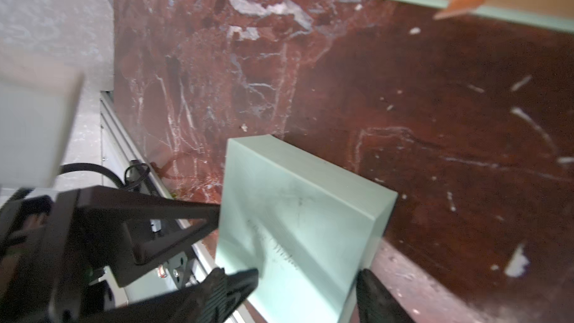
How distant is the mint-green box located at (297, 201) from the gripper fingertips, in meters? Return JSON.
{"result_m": 0.031}
